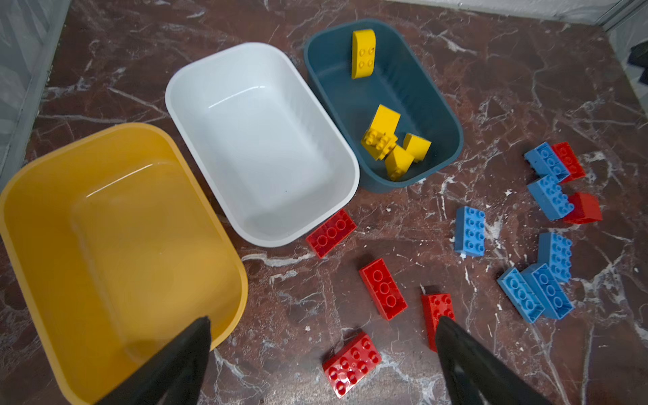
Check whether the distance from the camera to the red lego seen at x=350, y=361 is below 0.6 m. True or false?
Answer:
true
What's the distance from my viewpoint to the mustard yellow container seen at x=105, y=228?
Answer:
0.276 m
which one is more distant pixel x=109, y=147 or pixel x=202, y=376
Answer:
pixel x=109, y=147
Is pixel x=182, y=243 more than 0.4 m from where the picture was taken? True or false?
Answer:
false
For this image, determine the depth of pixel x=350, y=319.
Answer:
0.294 m
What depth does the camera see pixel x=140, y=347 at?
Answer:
0.249 m
